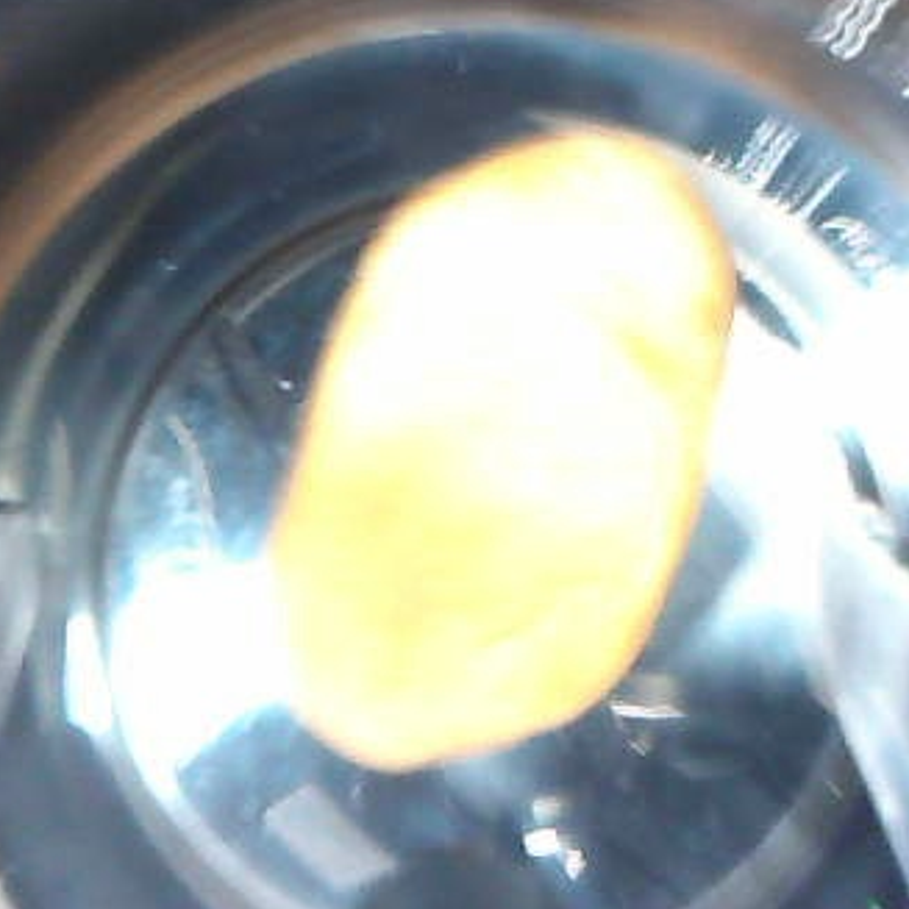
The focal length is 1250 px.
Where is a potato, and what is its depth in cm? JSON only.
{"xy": [498, 451], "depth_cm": 15.0}
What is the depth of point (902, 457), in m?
0.194
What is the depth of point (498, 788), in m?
0.192
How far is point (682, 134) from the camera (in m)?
0.195
